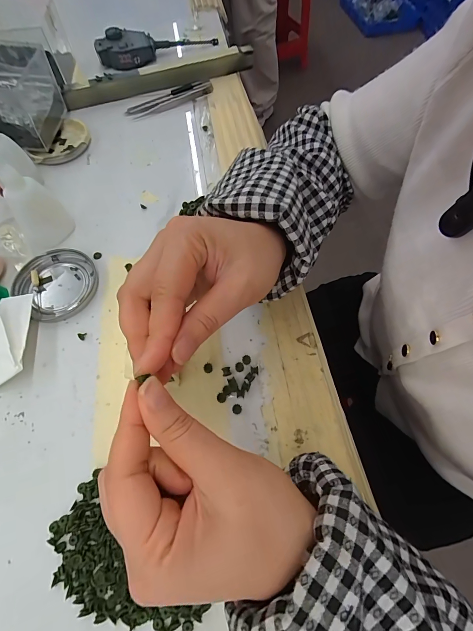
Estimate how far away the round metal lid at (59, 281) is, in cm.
29.8
